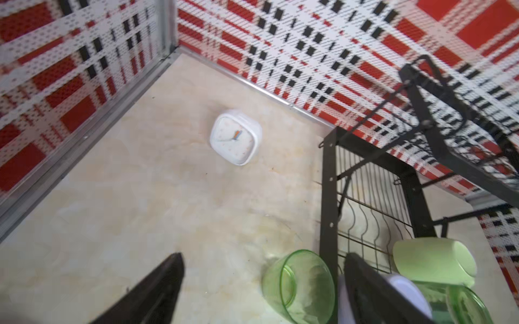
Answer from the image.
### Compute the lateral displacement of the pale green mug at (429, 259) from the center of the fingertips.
31.3 centimetres to the right

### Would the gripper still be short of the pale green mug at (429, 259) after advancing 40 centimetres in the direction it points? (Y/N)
N

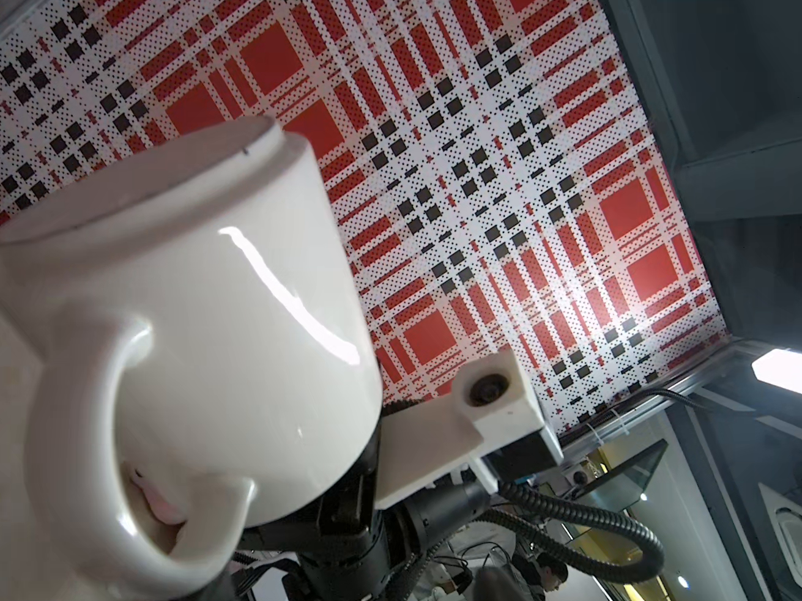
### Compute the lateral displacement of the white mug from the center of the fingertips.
3.1 centimetres to the left

